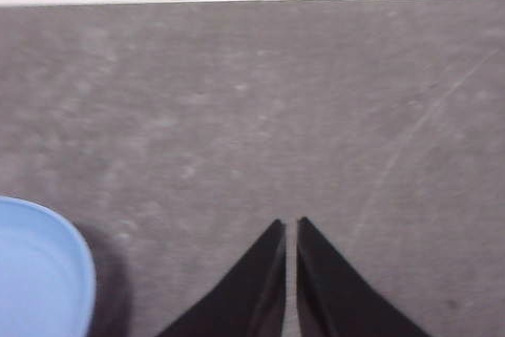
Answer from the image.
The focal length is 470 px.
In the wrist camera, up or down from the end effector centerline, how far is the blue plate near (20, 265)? down 0.104 m
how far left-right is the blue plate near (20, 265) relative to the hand left 0.155 m
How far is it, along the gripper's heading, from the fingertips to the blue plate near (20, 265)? 0.122 m
